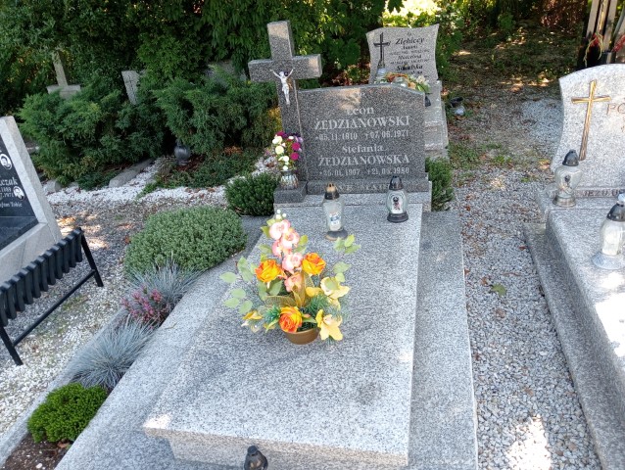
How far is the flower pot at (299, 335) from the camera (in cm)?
193.2
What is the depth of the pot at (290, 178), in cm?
278.0
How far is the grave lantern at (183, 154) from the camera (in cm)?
426.1
